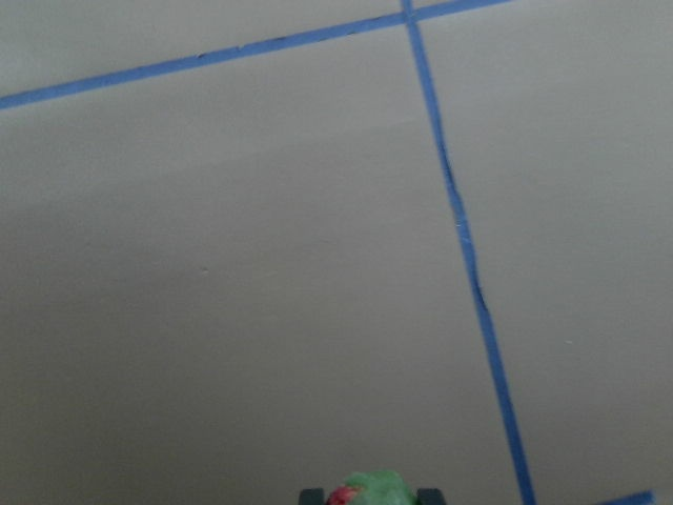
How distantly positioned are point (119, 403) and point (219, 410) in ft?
0.24

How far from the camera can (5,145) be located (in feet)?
1.24

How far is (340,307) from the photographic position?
371mm

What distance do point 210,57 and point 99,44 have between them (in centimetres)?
8.8

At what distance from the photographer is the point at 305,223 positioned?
0.38m

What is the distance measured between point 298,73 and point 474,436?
30.9 cm

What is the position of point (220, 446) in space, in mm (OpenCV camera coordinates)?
(-86, 141, 361)

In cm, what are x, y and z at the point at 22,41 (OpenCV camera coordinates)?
(-24.8, -16.9, 38.3)

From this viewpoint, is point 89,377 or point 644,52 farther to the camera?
point 644,52

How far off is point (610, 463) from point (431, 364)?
152 millimetres

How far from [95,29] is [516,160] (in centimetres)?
34.7

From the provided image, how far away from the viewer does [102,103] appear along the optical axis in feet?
1.25

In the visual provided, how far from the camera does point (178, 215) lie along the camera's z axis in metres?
0.38

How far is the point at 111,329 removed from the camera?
0.37 meters

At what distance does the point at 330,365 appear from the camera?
0.37 metres

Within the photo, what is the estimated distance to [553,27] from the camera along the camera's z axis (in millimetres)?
391

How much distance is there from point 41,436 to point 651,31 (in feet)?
1.86

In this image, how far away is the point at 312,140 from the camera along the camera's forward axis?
381 mm

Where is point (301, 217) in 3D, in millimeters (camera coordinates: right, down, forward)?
(-28, -29, 376)
